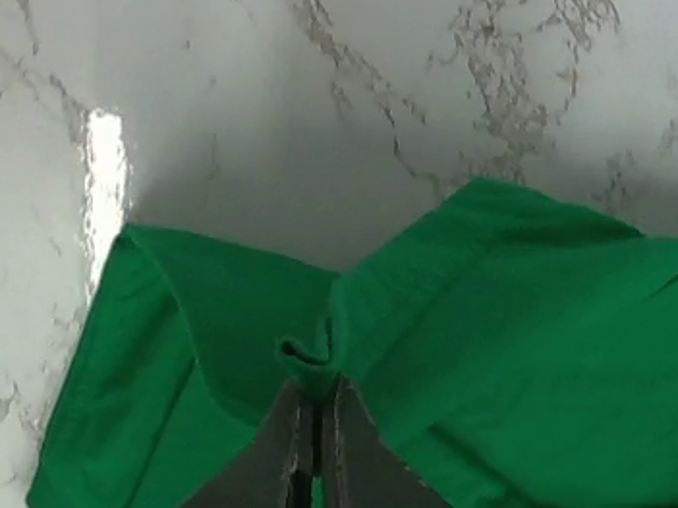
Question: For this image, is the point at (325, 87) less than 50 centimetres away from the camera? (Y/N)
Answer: Y

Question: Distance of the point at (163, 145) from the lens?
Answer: I'd estimate 28.4 centimetres.

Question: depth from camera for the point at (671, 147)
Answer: It's roughly 31.2 centimetres from the lens.

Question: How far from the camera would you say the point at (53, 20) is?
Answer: Estimated at 26.7 centimetres.

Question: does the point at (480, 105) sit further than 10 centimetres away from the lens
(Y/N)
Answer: Y

